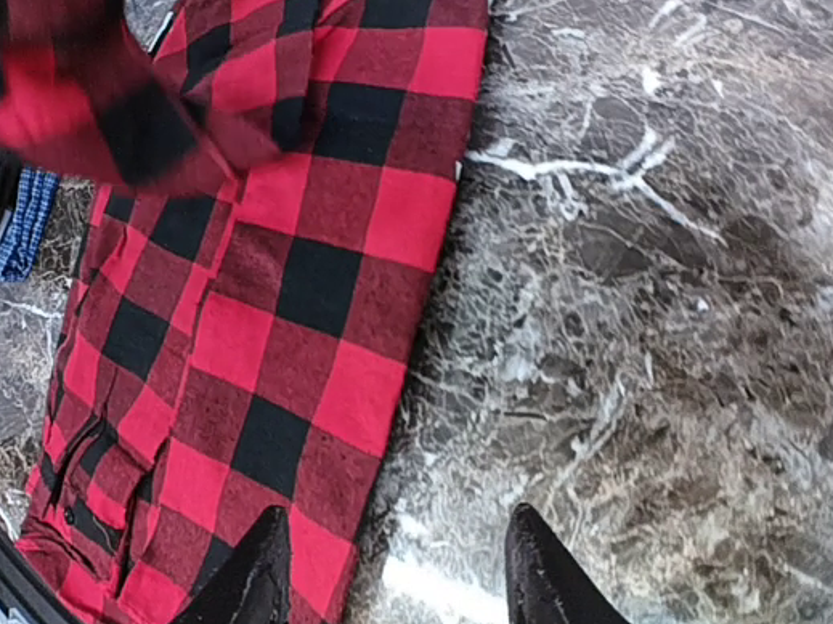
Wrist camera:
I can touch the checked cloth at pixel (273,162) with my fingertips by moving 6.1 cm left, 1.4 cm up and 19.0 cm forward.
